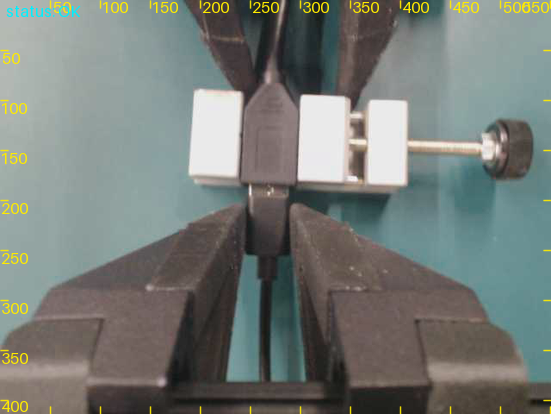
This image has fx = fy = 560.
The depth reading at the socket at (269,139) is 161mm.
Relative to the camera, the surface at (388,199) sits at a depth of 168mm.
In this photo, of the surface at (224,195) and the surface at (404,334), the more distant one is the surface at (224,195).
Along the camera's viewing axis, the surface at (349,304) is 80mm out.
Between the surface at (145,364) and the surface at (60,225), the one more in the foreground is the surface at (145,364).
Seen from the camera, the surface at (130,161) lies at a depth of 172mm.
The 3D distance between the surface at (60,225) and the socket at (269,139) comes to 70mm.
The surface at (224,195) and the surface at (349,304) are 95mm apart.
